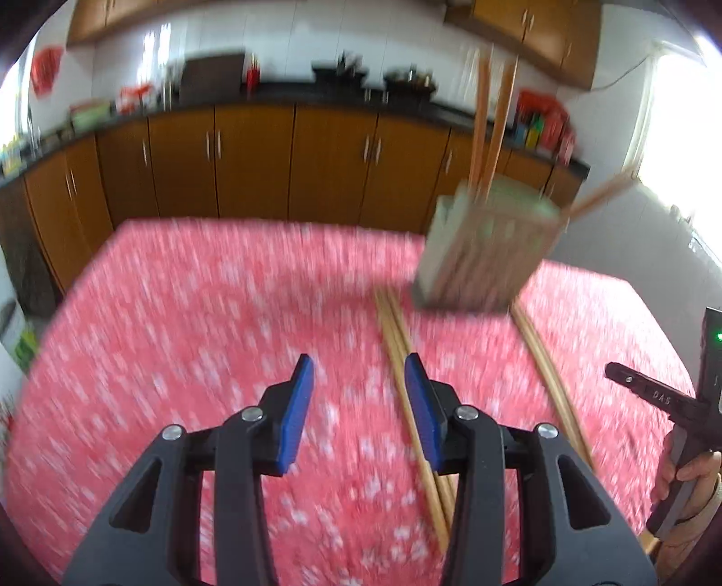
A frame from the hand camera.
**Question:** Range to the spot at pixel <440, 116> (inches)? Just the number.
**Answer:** 46.7

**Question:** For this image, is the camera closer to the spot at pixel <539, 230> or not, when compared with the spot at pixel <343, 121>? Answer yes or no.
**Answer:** Yes

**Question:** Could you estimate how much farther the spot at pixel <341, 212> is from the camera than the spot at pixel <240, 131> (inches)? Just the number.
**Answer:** 15.8

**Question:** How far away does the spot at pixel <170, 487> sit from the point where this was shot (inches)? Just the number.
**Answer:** 1.7

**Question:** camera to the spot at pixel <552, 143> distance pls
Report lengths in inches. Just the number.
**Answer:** 54.5

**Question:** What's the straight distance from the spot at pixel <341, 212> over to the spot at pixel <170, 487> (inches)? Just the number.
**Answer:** 58.0

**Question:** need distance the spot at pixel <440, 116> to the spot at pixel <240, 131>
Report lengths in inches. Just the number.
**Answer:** 39.3

